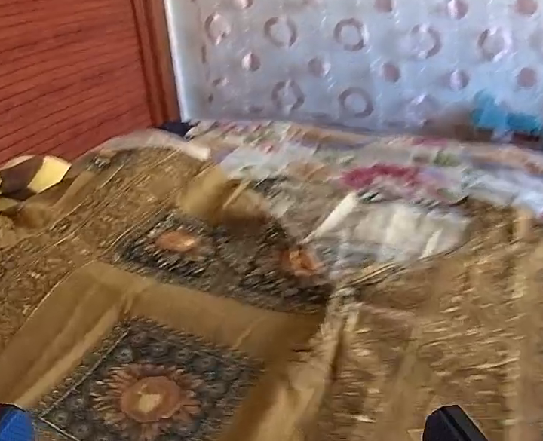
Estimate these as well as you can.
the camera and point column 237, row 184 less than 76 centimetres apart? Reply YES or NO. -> YES.
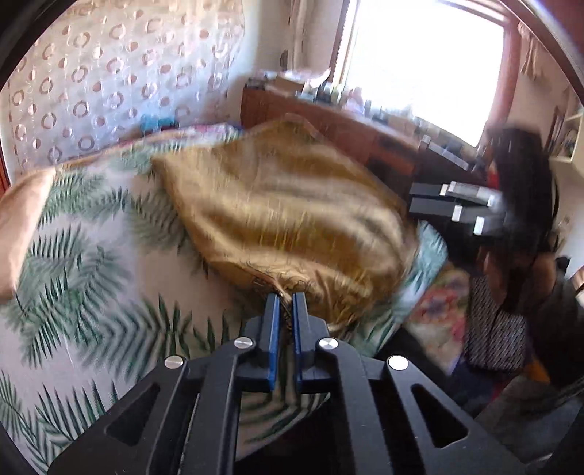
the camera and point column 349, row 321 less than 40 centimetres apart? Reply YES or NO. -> YES.
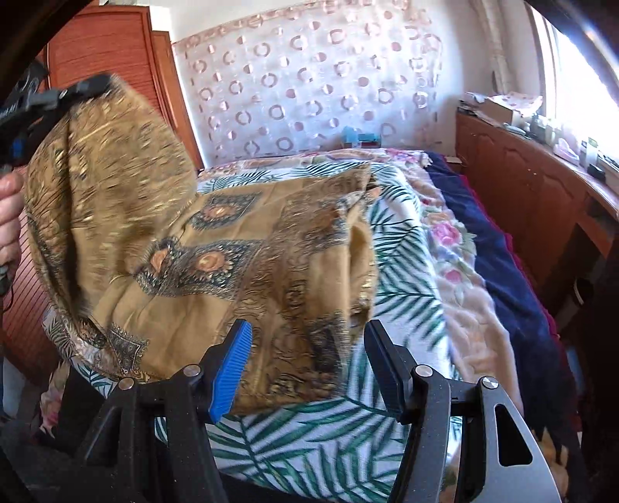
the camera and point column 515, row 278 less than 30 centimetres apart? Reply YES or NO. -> NO.
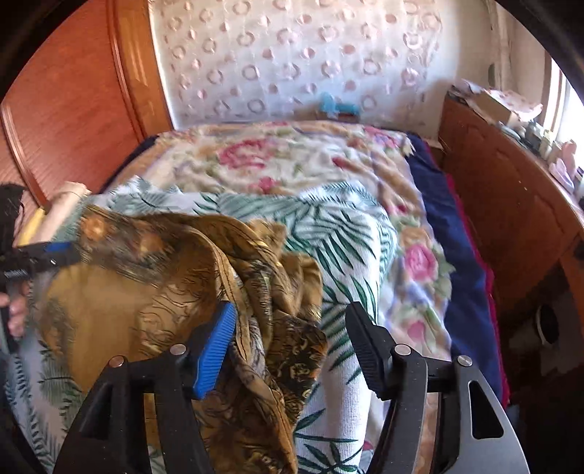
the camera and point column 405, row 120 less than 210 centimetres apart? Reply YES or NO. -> YES.
